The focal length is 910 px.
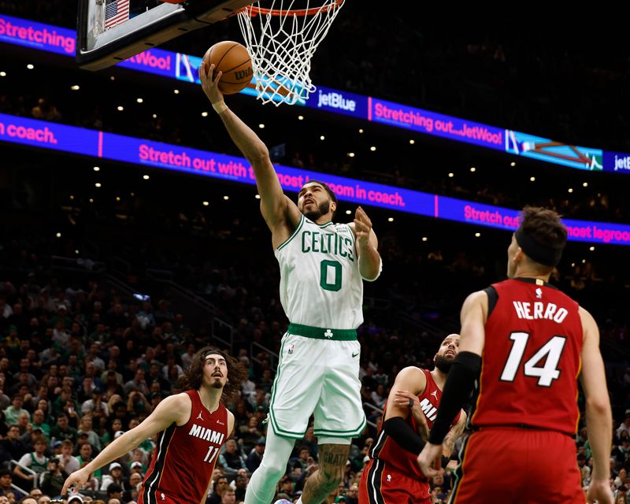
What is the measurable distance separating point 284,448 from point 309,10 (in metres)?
5.47

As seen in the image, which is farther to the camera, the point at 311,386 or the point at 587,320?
the point at 311,386

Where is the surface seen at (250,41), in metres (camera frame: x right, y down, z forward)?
(-0.64, -2.09, 9.03)

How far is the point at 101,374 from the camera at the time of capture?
1609cm

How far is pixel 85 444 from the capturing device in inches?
489

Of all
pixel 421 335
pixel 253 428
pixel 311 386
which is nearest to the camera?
pixel 311 386

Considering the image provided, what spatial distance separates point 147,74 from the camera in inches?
944

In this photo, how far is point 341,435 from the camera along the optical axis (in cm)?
607

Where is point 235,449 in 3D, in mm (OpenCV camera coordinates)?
(-1214, 3027, 13977)

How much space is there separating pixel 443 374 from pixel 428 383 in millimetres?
140

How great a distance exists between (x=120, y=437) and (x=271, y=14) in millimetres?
4950

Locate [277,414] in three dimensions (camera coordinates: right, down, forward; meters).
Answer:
(-0.25, 1.07, 6.01)

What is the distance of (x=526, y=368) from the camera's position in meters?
4.05

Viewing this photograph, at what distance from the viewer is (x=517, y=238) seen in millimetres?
4316

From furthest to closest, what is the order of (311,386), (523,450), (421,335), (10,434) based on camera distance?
(421,335), (10,434), (311,386), (523,450)

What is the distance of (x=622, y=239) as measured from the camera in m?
32.6

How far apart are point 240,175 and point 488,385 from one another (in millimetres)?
22449

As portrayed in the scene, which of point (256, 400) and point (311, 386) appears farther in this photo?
point (256, 400)

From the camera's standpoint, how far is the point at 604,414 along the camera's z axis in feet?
13.4

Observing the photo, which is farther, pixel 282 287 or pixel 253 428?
pixel 253 428

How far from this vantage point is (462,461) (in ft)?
13.5

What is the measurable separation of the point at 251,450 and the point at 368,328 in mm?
12035

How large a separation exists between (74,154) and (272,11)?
15.4 metres
